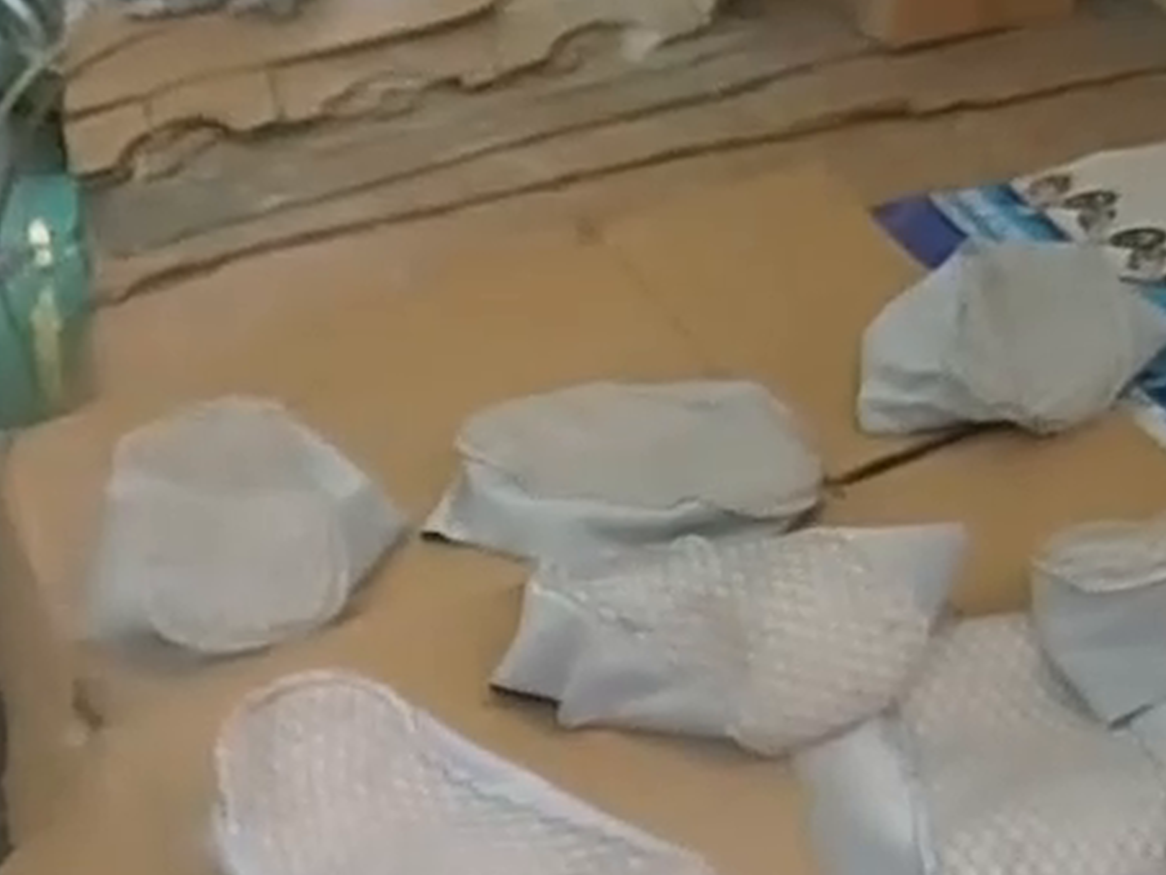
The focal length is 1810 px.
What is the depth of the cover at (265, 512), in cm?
133.5
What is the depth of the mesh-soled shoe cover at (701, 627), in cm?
118.8
